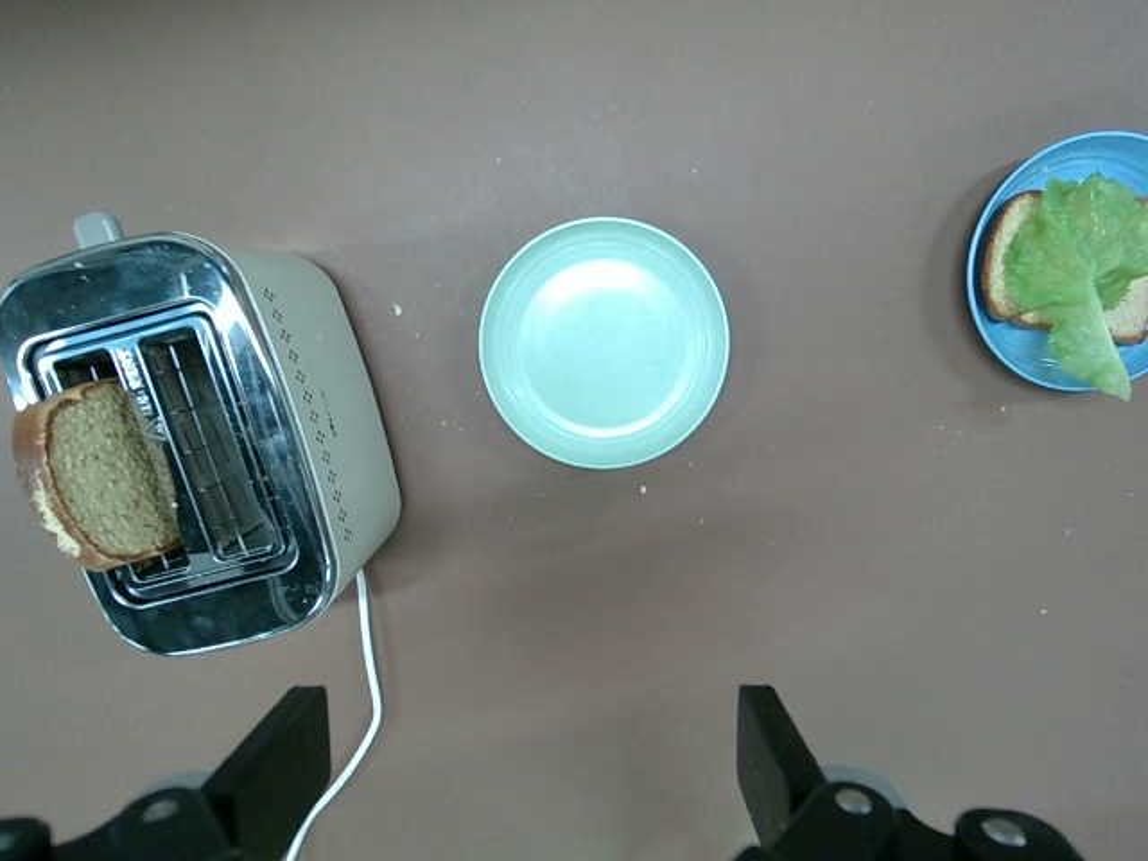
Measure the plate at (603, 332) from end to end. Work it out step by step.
Physical size ≈ 19.7 cm
Opposite edges: (515, 431), (692, 255)
Size in pixels = sqrt((692 - 515)^2 + (431 - 255)^2) = 250 px
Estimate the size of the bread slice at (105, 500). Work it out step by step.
Physical size ≈ 10.1 cm
Opposite edges: (61, 394), (132, 563)
Size in pixels = sqrt((132 - 61)^2 + (563 - 394)^2) = 183 px
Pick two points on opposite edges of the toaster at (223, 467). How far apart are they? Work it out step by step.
Physical size ≈ 24.4 cm
Opposite edges: (131, 237), (288, 628)
Size in pixels = sqrt((288 - 131)^2 + (628 - 237)^2) = 421 px
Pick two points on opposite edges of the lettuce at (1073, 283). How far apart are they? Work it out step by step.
Physical size ≈ 13.7 cm
Opposite edges: (1062, 366), (1089, 176)
Size in pixels = sqrt((1089 - 1062)^2 + (366 - 176)^2) = 192 px
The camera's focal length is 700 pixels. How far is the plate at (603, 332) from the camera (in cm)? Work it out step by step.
Depth = focal length * physical size / size in pixels = 700 * 19.7 / 250 = 55.2 cm
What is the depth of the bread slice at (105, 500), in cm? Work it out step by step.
Depth = focal length * physical size / size in pixels = 700 * 10.1 / 183 = 38.6 cm
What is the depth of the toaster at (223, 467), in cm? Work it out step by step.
Depth = focal length * physical size / size in pixels = 700 * 24.4 / 421 = 40.6 cm
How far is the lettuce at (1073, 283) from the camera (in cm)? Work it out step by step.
Depth = focal length * physical size / size in pixels = 700 * 13.7 / 192 = 49.9 cm
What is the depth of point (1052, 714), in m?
0.633
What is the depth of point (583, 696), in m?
0.628
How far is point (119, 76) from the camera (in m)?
0.535
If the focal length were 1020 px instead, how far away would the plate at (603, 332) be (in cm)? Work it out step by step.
Depth = focal length * physical size / size in pixels = 1020 * 19.7 / 250 = 80.4 cm
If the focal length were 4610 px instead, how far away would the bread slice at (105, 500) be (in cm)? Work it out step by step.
Depth = focal length * physical size / size in pixels = 4610 * 10.1 / 183 = 254.4 cm
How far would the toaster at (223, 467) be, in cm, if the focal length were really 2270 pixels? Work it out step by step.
Depth = focal length * physical size / size in pixels = 2270 * 24.4 / 421 = 131.6 cm
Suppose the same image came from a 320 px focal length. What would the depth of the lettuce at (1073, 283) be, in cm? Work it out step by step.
Depth = focal length * physical size / size in pixels = 320 * 13.7 / 192 = 22.8 cm
